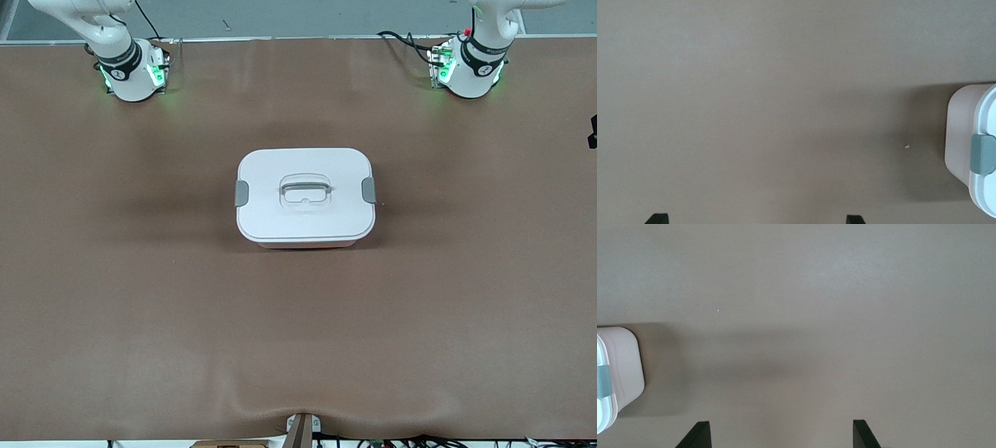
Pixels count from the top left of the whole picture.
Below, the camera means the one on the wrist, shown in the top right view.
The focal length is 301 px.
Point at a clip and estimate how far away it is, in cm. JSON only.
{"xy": [991, 161], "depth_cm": 48.1}
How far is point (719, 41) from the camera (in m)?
0.609
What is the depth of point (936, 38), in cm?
60.2
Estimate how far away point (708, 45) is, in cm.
61.1
